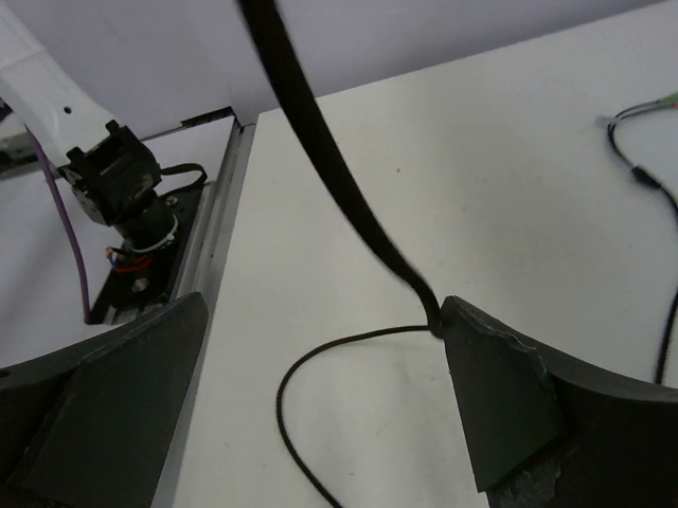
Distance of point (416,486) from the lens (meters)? About 0.265 meters
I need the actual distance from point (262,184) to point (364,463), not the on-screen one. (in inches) About 14.9 inches
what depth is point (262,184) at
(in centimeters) About 55.1 centimeters
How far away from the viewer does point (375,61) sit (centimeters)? About 67.5 centimeters
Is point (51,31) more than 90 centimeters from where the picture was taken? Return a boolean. False
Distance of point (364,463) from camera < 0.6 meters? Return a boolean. True
